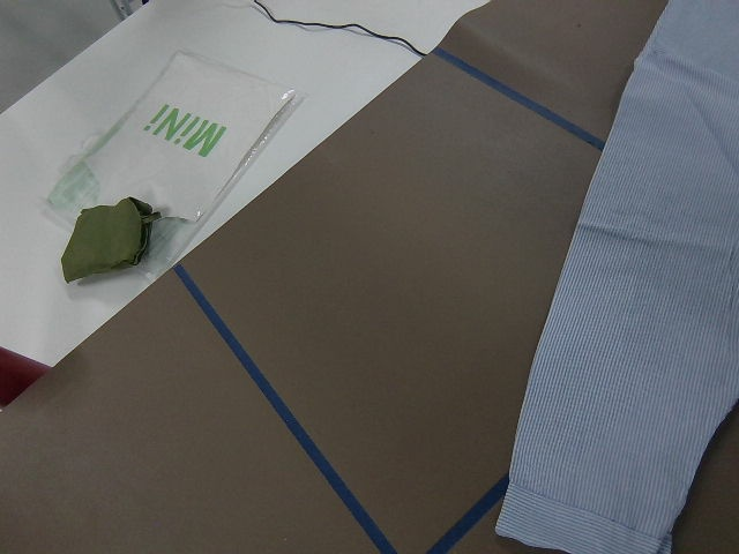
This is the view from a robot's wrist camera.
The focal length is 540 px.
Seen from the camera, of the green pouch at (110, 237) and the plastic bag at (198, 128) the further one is the plastic bag.
